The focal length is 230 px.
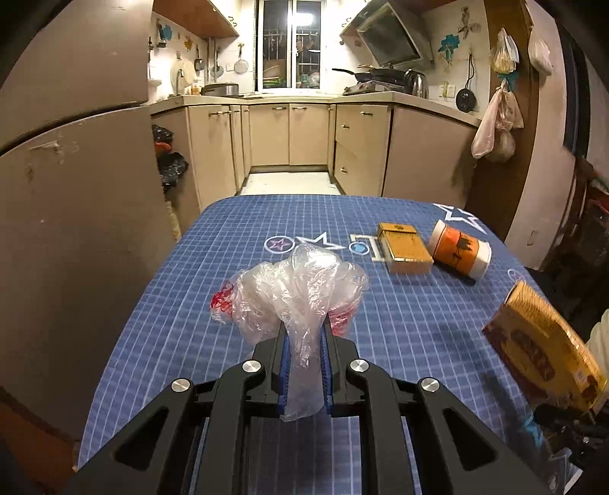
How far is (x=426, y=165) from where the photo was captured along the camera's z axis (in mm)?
867

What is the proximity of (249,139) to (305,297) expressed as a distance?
7.780 feet

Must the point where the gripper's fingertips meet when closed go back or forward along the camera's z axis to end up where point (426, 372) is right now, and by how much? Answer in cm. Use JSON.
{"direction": "forward", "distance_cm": 3.3}

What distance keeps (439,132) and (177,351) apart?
109.8cm

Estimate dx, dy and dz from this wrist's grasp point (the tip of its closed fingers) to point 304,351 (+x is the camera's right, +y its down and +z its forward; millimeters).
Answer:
(0, 10, -24)

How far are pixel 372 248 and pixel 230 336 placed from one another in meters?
0.213

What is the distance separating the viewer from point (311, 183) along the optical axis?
6.640 feet

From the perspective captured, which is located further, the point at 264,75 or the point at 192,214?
the point at 264,75

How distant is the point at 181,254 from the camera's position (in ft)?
0.965

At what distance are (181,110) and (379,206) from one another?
2.674 feet

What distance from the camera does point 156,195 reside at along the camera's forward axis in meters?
0.471

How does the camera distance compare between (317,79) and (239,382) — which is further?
(317,79)

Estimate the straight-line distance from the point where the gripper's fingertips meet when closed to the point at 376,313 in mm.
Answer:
116

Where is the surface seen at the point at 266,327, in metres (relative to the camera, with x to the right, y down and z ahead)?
(-0.020, 0.036, 0.118)

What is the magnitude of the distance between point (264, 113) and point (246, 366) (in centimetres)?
238.3

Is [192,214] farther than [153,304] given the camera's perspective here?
Yes

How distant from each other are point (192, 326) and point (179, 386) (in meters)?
0.157

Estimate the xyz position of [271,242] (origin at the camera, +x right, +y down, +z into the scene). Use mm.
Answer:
(-44, -21, 315)

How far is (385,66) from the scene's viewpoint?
4.570 ft

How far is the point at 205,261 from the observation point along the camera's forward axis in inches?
11.11

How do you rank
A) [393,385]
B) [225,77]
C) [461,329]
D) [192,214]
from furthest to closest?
1. [225,77]
2. [192,214]
3. [461,329]
4. [393,385]

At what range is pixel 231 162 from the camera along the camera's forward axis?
143.0 cm

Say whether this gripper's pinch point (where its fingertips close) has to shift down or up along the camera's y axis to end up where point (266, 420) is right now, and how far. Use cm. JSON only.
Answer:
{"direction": "down", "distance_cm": 8.2}

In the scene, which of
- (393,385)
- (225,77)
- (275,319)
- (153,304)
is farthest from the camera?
(225,77)

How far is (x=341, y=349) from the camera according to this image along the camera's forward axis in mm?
89

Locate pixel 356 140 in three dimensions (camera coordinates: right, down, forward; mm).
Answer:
(307, -682, 1208)

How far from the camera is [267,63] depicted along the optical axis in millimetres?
1967
